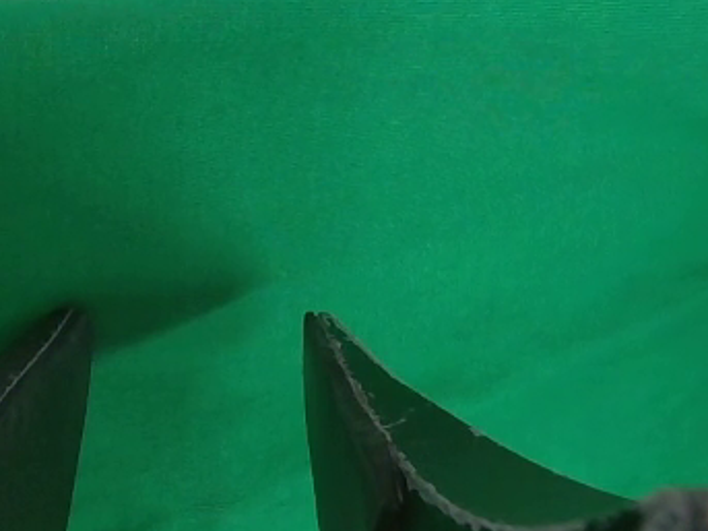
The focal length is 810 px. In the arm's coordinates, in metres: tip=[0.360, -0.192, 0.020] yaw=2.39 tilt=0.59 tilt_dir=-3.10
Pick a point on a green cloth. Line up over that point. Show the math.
Green cloth: pixel (574, 170)
Where the gripper would land: (174, 302)
Error right in the image ≈ 0.106 m
Error up in the image ≈ 0.008 m
Image right, in the arm's axes = (cos(yaw), sin(yaw)) = (cos(2.39), sin(2.39)) = (-0.731, 0.683)
Image up, in the arm's axes = (-sin(yaw), cos(yaw)) = (-0.683, -0.731)
Move = error right · image right + error up · image up = 0.106 · (-0.731, 0.683) + 0.008 · (-0.683, -0.731) = (-0.083, 0.067) m
Target = tip + move = (0.360, -0.192) + (-0.083, 0.067) = (0.277, -0.125) m
Length of the move = √((-0.083)² + 0.067²) = 0.107 m
Already lined up (within 0.02 m)? 0.107 ≥ 0.02, so no
